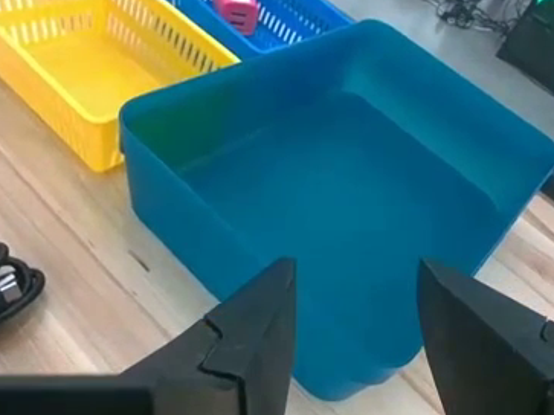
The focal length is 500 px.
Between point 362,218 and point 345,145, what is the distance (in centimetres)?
7.3

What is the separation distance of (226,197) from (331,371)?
0.140 m

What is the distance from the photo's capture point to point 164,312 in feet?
0.866

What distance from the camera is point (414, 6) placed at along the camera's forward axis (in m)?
2.742

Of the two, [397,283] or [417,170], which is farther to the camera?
[417,170]

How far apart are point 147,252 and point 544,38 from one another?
2776mm

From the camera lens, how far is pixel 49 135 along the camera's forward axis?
320 mm

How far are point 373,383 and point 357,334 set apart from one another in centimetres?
6.8

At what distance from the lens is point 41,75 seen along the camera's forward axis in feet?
0.893

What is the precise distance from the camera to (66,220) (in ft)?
0.934

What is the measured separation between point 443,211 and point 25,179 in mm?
282

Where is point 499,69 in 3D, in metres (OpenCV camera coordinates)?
(1.183, -0.732, 2.522)

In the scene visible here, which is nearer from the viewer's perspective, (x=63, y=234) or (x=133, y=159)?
(x=133, y=159)

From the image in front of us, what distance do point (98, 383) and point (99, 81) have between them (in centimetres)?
36.0

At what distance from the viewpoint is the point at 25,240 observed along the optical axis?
0.887ft

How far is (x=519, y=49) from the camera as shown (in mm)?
2560

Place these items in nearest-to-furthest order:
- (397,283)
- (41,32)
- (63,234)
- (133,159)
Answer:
(133,159) → (63,234) → (397,283) → (41,32)

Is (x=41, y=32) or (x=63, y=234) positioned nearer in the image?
(x=63, y=234)

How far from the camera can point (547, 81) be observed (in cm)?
252.1

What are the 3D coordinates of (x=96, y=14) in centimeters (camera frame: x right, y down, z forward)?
(-13.7, -14.8, 38.4)

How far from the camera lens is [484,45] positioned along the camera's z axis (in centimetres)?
266.4

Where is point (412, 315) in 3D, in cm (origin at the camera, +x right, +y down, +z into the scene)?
(8.4, 6.6, 30.1)

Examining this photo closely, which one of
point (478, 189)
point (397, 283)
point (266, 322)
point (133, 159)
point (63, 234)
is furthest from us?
point (478, 189)
